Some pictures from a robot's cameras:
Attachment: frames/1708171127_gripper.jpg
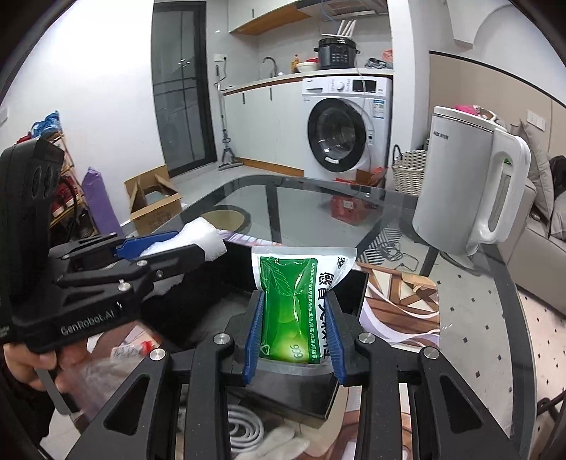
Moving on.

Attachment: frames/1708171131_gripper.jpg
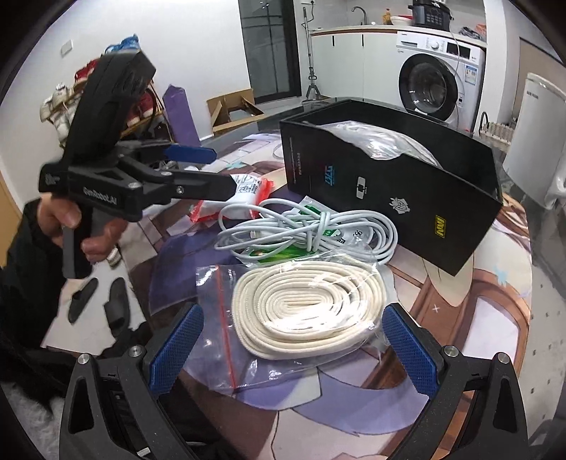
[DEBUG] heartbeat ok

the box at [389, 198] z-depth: 0.5 ft.
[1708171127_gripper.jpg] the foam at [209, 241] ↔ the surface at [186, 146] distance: 7.6 ft.
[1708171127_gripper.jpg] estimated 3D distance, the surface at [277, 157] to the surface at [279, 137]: 0.7 ft.
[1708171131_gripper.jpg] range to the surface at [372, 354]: 0.4 ft.
